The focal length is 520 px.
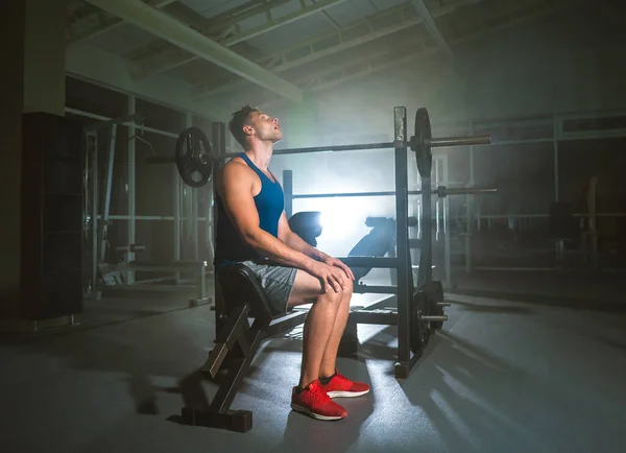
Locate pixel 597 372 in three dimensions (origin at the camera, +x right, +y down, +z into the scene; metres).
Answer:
(1.19, 0.61, 2.20)

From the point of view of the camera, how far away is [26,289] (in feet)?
10.7

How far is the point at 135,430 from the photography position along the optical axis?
1.60 metres

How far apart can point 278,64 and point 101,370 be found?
18.7 feet

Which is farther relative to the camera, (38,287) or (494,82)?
(494,82)

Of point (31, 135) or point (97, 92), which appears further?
point (97, 92)

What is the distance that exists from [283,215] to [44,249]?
6.26ft

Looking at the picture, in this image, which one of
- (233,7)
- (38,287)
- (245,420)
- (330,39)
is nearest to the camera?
(245,420)

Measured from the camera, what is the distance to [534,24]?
782cm

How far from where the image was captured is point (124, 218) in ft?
20.5

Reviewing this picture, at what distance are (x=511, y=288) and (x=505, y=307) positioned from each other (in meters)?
1.36

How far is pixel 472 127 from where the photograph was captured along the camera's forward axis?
8.22 metres

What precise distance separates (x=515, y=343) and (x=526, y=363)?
0.42 metres

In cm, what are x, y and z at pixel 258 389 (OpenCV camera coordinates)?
(-21, 63, 203)

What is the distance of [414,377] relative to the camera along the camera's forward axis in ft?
7.13

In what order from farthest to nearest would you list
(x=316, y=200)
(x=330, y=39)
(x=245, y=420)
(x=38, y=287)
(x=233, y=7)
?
(x=316, y=200) → (x=330, y=39) → (x=233, y=7) → (x=38, y=287) → (x=245, y=420)

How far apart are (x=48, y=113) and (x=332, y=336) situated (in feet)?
8.38

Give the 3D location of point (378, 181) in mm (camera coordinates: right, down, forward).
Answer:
(1101, -766, 8852)

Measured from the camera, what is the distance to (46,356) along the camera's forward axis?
8.60ft

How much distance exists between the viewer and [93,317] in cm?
384

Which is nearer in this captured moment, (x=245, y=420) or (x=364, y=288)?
(x=245, y=420)

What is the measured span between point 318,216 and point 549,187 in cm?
648

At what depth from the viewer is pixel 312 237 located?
2.95 m
